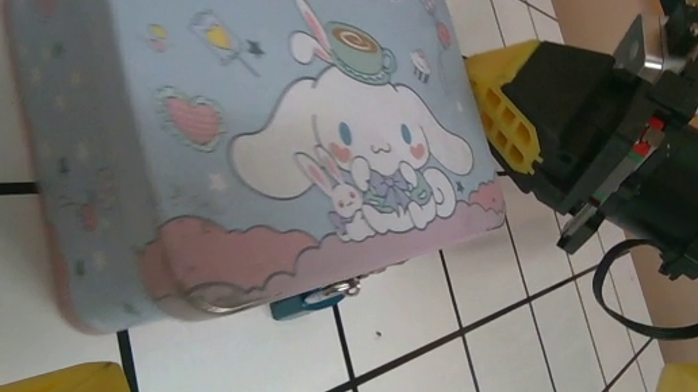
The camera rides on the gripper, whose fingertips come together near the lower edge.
What is the two-direction offset between the gripper axis and the cartoon tin box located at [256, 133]? Report lengths in inches.
left: 1.5 / up: 0.8

In the approach direction, what's the distance between the fingertips and the cartoon tin box? Report lengths in inches. Leave out the unit.
2.9

